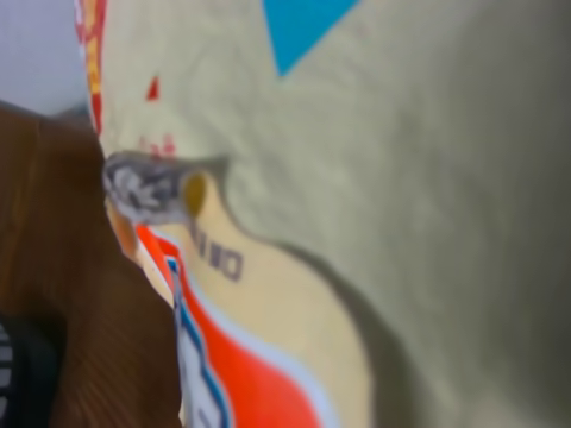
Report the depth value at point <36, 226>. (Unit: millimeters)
Maybe 627 mm.
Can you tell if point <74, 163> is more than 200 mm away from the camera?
Yes
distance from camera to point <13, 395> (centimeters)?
Its depth is about 40.0 cm.
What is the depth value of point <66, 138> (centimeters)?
Close to 62.1 cm.
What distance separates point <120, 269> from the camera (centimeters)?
Approximately 38.9 cm.
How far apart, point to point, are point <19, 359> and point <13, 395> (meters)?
I get 0.034 m.
